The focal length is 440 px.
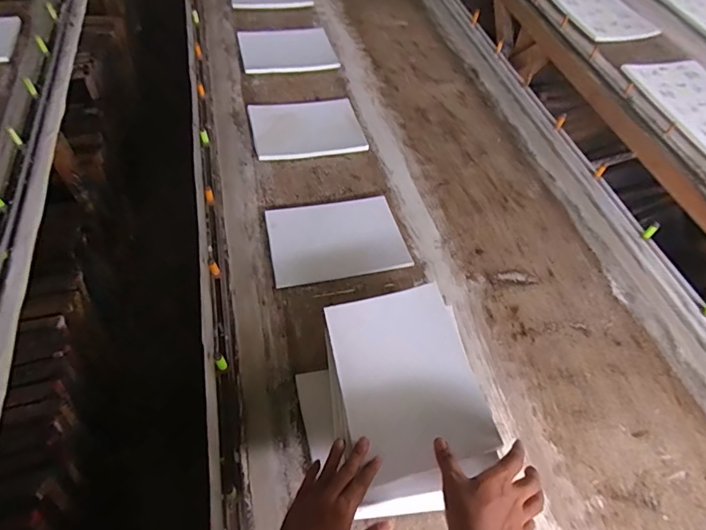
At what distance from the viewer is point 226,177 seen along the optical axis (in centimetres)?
97.8

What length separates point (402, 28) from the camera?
1379 mm

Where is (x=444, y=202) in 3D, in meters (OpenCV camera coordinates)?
(0.206, -0.140, 0.987)

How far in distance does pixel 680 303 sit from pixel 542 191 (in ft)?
1.18

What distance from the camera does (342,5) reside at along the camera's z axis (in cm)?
144.9

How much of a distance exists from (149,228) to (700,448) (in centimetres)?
181.4

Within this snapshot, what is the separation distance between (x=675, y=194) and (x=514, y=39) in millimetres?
932

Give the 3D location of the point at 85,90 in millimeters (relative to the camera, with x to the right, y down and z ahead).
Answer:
(-1085, -709, 1788)

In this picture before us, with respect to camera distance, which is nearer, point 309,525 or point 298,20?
point 309,525

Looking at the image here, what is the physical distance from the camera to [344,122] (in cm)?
110.1

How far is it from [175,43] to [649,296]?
1.88 metres

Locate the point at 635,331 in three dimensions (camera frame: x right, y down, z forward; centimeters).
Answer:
(52.8, 12.4, 82.4)

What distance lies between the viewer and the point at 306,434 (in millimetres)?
678

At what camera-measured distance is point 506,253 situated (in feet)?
3.00

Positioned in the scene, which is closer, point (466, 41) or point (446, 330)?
point (446, 330)

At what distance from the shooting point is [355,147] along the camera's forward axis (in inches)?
41.83

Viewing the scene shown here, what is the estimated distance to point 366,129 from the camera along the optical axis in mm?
1115

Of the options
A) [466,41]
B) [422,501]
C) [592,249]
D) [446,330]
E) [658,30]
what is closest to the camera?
[422,501]

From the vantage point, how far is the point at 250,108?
1120 mm

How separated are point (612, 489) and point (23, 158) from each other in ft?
4.05

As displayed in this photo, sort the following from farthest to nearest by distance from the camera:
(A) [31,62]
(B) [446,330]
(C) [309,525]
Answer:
1. (A) [31,62]
2. (B) [446,330]
3. (C) [309,525]

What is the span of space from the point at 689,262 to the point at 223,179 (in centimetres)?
192.9
